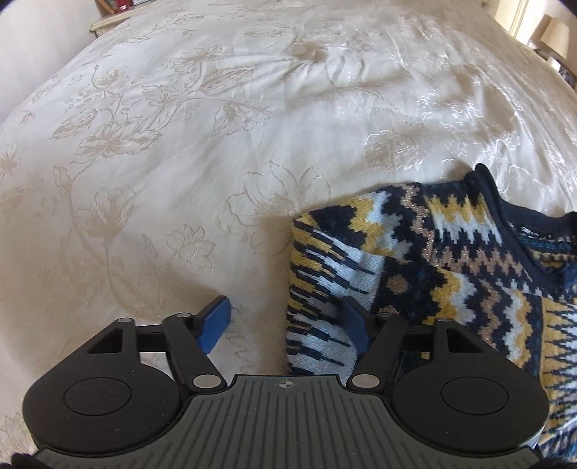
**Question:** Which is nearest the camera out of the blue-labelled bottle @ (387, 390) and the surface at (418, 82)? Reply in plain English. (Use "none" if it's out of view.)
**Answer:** none

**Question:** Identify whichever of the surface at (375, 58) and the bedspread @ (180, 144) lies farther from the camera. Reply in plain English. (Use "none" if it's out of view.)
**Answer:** The surface at (375, 58) is further away.

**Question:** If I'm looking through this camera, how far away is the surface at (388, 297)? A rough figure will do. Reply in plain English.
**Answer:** Around 137 millimetres.

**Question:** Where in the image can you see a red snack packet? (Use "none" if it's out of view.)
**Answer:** none

